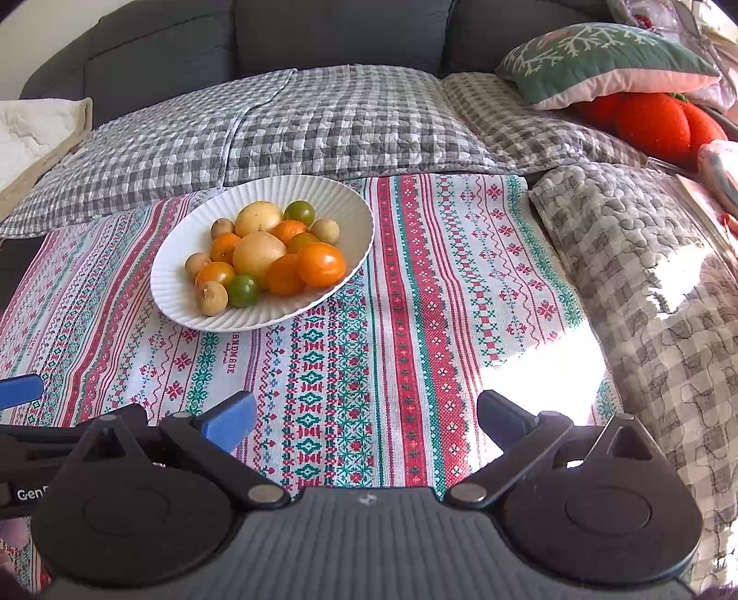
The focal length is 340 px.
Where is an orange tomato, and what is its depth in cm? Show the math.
Location: (321, 265)
Endpoints: (297, 264), (345, 264)
Size in pixels = 345 - 297 = 48 px
Real size: about 3.4 cm
Distance = focal length * real size / size in pixels = 340 * 3.4 / 48 = 24.1 cm
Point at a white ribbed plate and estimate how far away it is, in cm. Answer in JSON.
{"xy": [334, 201], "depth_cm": 33.1}
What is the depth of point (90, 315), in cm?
29.7
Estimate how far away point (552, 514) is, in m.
0.045
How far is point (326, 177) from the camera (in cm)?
40.5
